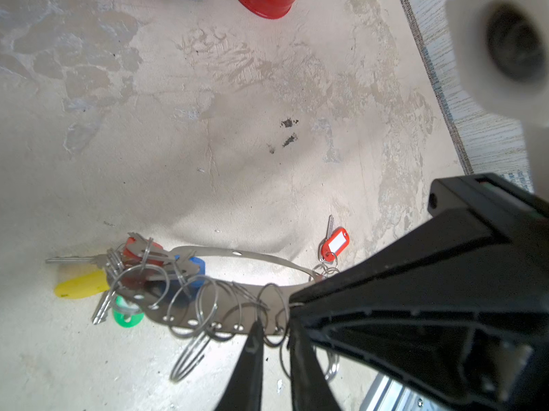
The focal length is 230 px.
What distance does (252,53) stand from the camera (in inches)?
9.54

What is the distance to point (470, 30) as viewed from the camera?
60 mm

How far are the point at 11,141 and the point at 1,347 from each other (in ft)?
0.39

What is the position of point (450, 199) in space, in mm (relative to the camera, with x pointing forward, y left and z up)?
(103, -79, 3)

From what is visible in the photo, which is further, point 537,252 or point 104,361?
point 104,361

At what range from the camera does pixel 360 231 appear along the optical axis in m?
0.30

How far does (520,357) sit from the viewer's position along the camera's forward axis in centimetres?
6.8

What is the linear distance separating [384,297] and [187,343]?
0.17 metres

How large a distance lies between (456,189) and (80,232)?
0.742 feet

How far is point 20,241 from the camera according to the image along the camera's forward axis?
0.15m

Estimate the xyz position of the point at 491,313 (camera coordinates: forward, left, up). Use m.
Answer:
(0.067, -0.063, -0.029)

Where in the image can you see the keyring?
(231, 302)

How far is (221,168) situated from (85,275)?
124mm

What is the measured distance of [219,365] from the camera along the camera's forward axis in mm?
202

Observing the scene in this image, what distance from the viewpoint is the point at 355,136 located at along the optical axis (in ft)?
1.03

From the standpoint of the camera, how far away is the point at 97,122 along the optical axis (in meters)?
0.17

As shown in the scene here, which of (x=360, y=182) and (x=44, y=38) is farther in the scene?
(x=360, y=182)

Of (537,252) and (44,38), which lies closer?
(537,252)
